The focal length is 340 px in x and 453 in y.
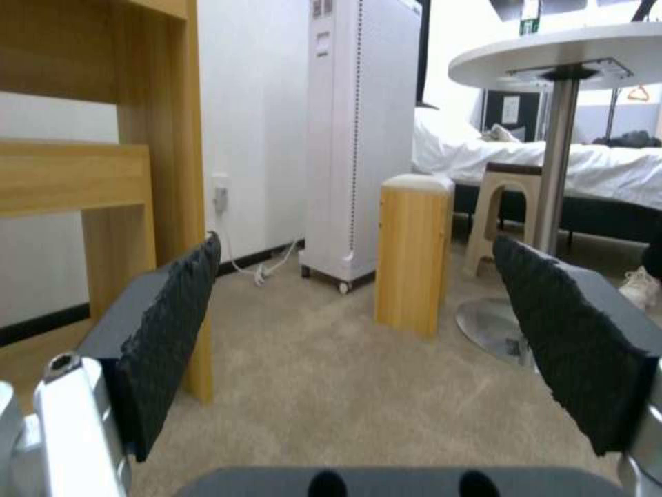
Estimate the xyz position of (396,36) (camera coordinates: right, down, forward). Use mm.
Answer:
(300, -737, 1560)

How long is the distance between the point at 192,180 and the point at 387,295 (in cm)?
79.5

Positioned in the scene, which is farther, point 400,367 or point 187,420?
point 400,367

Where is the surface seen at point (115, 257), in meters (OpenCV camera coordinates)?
(-0.548, 0.018, 0.846)

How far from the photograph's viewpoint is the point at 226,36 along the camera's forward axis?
1607 millimetres

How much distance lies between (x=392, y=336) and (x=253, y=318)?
0.536 m

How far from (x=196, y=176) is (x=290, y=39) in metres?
1.405

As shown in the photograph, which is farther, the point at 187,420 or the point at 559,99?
the point at 559,99

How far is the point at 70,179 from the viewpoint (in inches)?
23.93

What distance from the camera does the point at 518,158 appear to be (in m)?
2.196

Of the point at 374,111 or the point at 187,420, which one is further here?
the point at 374,111

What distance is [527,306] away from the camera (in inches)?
4.17

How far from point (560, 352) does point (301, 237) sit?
2.130 metres

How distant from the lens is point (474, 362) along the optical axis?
112.2 centimetres

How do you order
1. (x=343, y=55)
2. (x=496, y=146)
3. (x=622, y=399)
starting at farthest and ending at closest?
(x=496, y=146) > (x=343, y=55) > (x=622, y=399)

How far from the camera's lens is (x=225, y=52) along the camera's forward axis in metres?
1.616

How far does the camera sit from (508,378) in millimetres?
1045

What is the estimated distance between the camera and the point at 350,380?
3.286 ft

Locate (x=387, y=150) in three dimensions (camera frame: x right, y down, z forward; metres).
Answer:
(0.271, -0.356, 1.645)

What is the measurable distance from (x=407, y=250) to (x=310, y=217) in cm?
58.1

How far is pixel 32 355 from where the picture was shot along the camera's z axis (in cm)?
86.7

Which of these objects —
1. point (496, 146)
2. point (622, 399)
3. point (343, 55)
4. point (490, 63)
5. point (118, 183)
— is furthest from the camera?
point (496, 146)

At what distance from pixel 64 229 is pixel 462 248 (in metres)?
2.228
